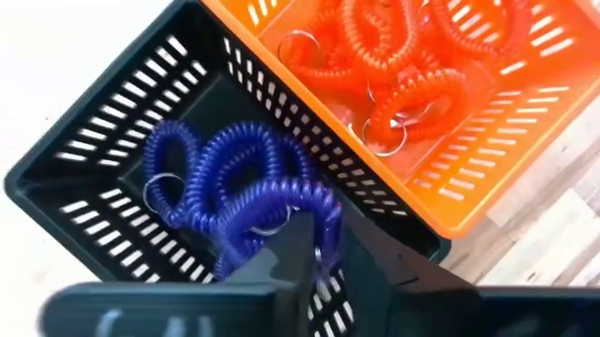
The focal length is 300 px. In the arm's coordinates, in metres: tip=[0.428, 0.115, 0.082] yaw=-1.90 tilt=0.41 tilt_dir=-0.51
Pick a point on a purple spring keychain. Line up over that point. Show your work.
Purple spring keychain: at (280, 202)
Going straight down, the gripper lands at: (330, 224)
Offset right in the image ≈ -0.018 m
Offset up in the image ≈ 0.007 m
Image right, in the arm's axes = (cos(yaw), sin(yaw)) = (cos(-1.90), sin(-1.90)) = (-0.323, -0.946)
Image up, in the arm's axes = (-sin(yaw), cos(yaw)) = (0.946, -0.323)
Move = offset right × image right + offset up × image up = -0.018 × (-0.323, -0.946) + 0.007 × (0.946, -0.323) = (0.012, 0.015) m
New position = tip + move = (0.428, 0.115) + (0.012, 0.015) = (0.440, 0.130) m
Length of the move = √(0.012² + 0.015²) = 0.019 m
Lined up already (within 0.02 m)? 0.019 < 0.02, so yes
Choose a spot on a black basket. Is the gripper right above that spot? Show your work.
Black basket: at (103, 178)
Going straight down, the gripper lands at: (330, 224)
Offset right in the image ≈ -0.112 m
Offset up in the image ≈ 0.018 m
Image right, in the arm's axes = (cos(yaw), sin(yaw)) = (cos(-1.90), sin(-1.90)) = (-0.323, -0.946)
Image up, in the arm's axes = (-sin(yaw), cos(yaw)) = (0.946, -0.323)
Move = offset right × image right + offset up × image up = -0.112 × (-0.323, -0.946) + 0.018 × (0.946, -0.323) = (0.053, 0.100) m
New position = tip + move = (0.428, 0.115) + (0.053, 0.100) = (0.481, 0.215) m
Length of the move = √(0.053² + 0.100²) = 0.113 m
Lined up (within 0.02 m)? 0.113 ≥ 0.02, so no
